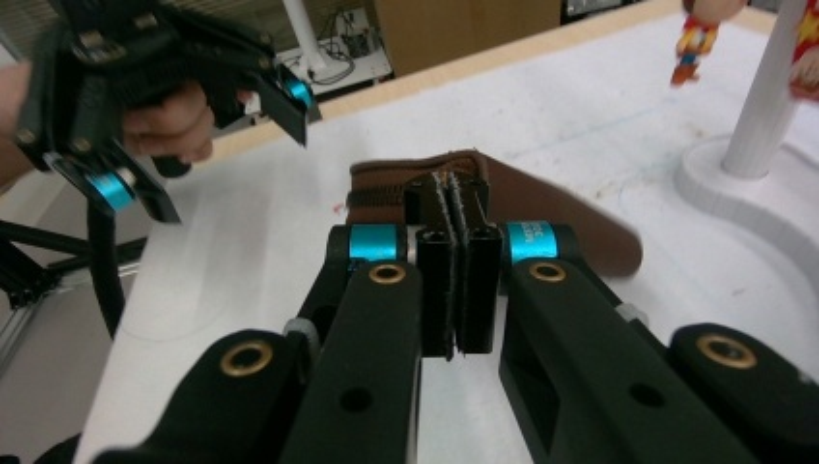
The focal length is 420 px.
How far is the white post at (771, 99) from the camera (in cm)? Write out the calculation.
True size ≈ 6.9 cm
Opposite edges: (743, 176), (797, 31)
Apparent size = √((797 - 743)² + (176 - 31)²) = 155 px
Depth = focal length × true size / apparent size = 420 × 6.9 / 155 = 18.7 cm
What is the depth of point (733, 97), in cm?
28.2
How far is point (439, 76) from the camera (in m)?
0.421
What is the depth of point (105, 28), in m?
0.207
